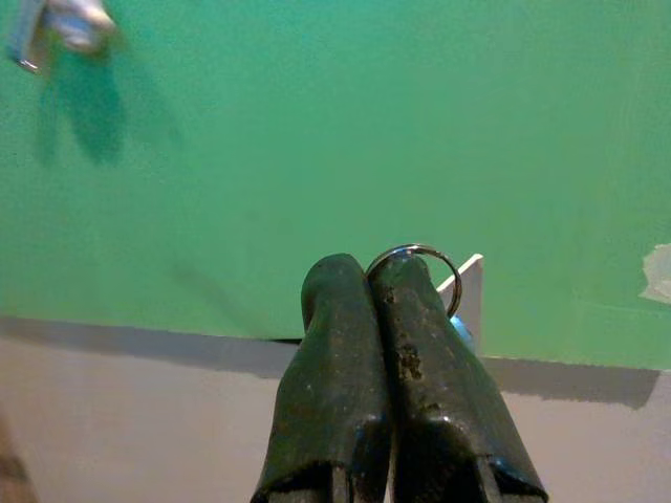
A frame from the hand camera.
- Could you work out the distance between point column 95, row 346 and point column 153, row 23, in cm?
- 25.0 centimeters.
- How far does point column 94, row 298 lie from the point of view of this shot, in cm?
- 31.0 centimeters.
- between point column 95, row 346 and point column 153, row 23 which is further from camera
- Point column 95, row 346.
